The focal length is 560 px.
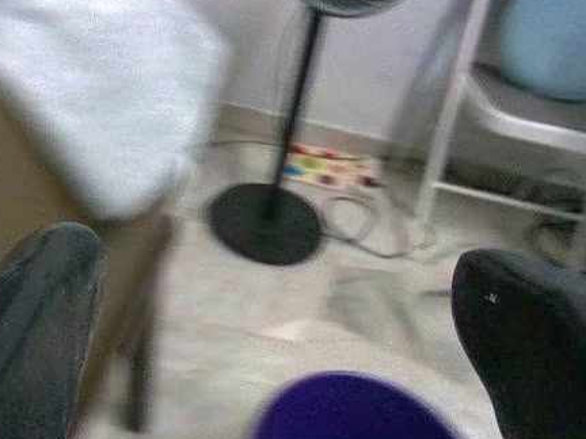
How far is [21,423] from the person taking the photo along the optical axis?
0.063 meters

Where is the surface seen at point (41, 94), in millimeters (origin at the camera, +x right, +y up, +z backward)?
(-119, 59, -252)

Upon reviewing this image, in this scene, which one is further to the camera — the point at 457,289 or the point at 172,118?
the point at 172,118

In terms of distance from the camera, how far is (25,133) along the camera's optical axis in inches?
9.85

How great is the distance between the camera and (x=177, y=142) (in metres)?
0.326

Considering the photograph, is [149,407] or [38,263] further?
[149,407]

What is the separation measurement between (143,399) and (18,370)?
2.592 feet

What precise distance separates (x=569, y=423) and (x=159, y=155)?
0.900 feet

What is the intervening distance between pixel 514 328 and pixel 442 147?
1277 mm

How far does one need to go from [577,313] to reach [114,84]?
0.268 meters

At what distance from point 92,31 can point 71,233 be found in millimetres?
229

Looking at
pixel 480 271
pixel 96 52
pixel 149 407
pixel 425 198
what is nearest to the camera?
pixel 480 271

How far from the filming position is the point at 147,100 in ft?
1.016

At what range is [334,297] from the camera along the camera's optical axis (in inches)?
46.02

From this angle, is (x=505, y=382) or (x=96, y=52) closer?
(x=505, y=382)

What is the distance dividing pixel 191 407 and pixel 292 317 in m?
0.286

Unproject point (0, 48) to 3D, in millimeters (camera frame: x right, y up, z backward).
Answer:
(-132, 77, -238)

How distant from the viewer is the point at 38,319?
0.217ft

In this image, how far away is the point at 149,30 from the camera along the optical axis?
12.56 inches

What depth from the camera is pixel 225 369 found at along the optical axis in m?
0.963

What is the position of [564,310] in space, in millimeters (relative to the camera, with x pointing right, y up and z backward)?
(35, -12, -74)

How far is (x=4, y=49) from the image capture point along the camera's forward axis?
0.787 ft

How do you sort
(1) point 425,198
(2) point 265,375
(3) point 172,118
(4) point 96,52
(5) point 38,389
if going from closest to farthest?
(5) point 38,389 < (4) point 96,52 < (3) point 172,118 < (2) point 265,375 < (1) point 425,198
